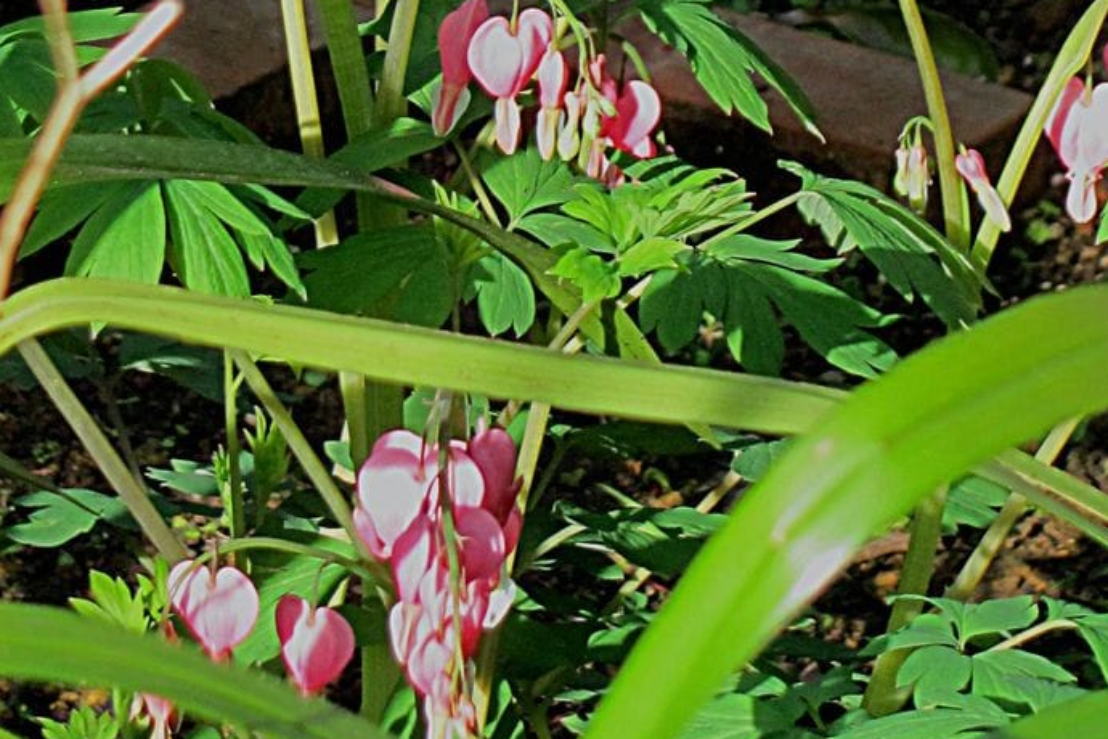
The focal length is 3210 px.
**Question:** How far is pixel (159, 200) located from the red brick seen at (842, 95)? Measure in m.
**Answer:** 0.67

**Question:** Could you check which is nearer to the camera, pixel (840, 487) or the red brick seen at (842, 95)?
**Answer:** pixel (840, 487)

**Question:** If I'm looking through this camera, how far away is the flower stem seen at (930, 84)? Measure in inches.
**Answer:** 40

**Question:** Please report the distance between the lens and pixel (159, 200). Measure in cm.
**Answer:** 91

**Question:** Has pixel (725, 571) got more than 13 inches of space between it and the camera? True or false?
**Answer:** true

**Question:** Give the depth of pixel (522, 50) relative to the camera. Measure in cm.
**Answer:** 97

